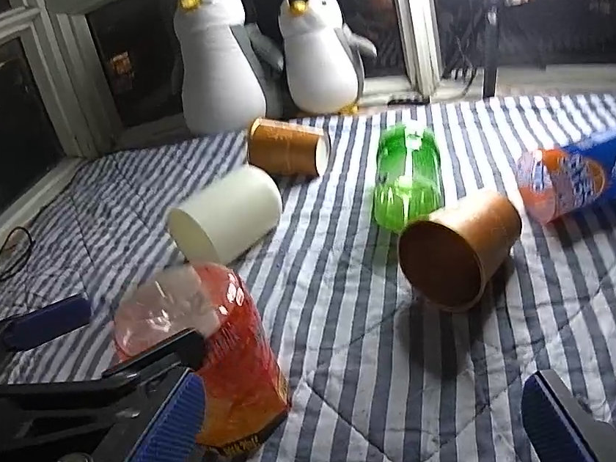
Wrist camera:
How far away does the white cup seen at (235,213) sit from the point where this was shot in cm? 40.4 centimeters.
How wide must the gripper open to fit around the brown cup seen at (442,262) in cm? 6.3 centimeters.
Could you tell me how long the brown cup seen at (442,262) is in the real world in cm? 9.8 centimeters.
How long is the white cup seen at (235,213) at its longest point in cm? 11.3 centimeters.
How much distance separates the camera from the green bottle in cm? 38.4 centimeters.
